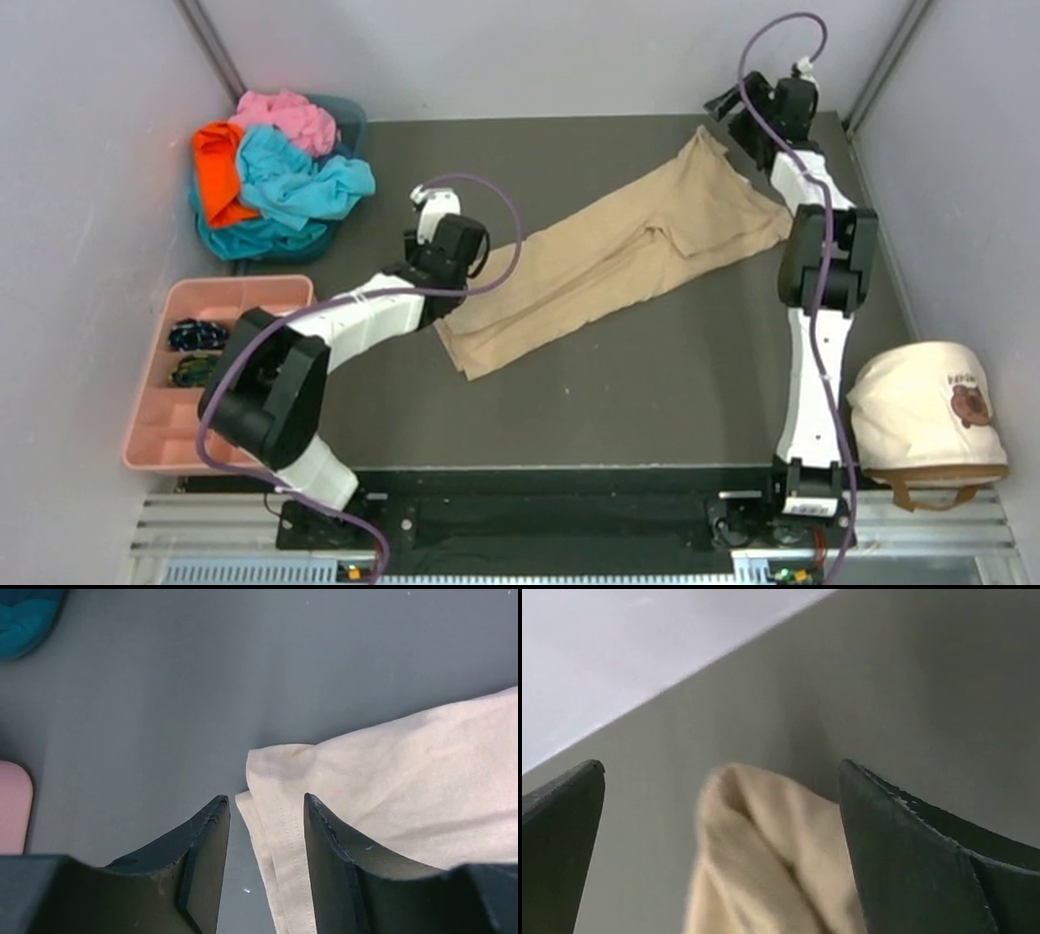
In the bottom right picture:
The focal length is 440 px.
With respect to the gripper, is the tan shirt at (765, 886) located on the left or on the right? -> right
